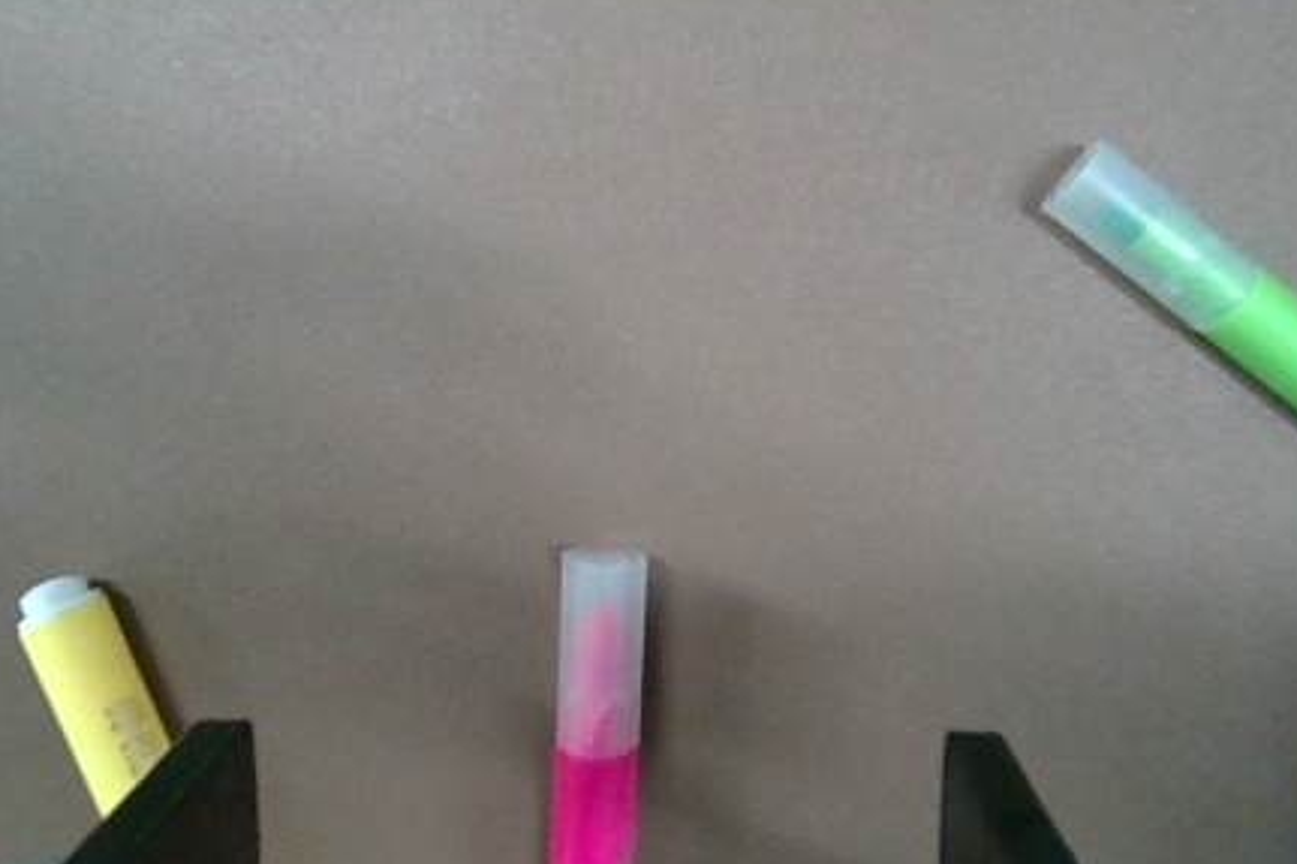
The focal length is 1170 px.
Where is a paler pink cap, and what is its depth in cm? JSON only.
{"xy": [600, 663], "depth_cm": 20.7}
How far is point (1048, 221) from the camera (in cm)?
21.0
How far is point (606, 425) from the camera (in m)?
0.216
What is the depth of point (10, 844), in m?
0.227
